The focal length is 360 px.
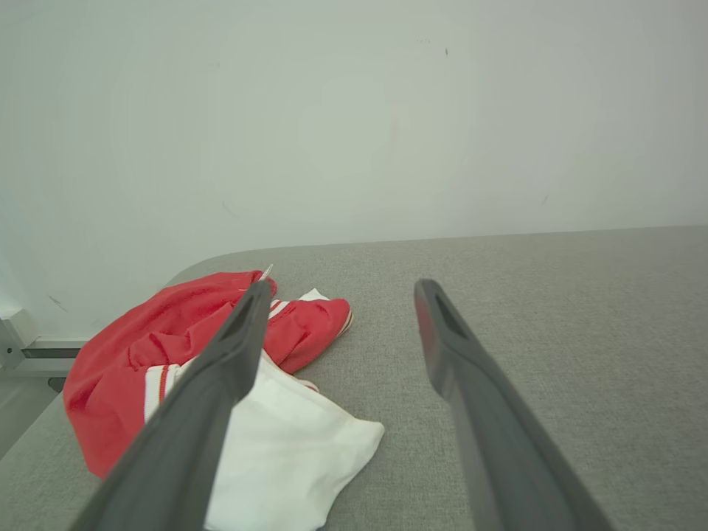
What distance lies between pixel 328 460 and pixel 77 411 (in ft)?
0.528

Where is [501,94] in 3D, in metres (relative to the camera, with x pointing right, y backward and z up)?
(0.241, -0.596, 0.279)

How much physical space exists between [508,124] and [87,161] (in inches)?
30.52

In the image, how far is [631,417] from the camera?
0.228m

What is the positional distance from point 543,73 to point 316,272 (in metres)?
0.492

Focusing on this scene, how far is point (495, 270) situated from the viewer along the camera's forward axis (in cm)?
40.1

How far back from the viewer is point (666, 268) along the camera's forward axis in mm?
379

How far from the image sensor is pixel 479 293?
35.7 centimetres

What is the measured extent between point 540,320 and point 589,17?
525mm

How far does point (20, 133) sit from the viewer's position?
0.642 metres

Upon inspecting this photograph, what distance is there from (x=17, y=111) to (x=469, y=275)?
33.48 inches

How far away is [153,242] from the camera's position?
721mm

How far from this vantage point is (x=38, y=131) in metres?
0.640

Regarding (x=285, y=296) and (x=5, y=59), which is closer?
(x=285, y=296)

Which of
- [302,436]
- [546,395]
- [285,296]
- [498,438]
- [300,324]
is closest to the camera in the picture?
[498,438]

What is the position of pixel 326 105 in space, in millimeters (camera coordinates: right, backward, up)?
(-47, -612, 271)

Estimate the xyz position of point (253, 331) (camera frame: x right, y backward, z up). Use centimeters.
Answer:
(-2.5, -8.6, -1.6)

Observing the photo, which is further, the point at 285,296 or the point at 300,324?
the point at 285,296

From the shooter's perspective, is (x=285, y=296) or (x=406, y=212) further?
(x=406, y=212)

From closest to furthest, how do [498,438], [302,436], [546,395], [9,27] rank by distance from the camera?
[498,438], [302,436], [546,395], [9,27]

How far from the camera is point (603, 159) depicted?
0.630 meters

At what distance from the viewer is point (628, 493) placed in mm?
191

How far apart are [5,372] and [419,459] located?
990mm
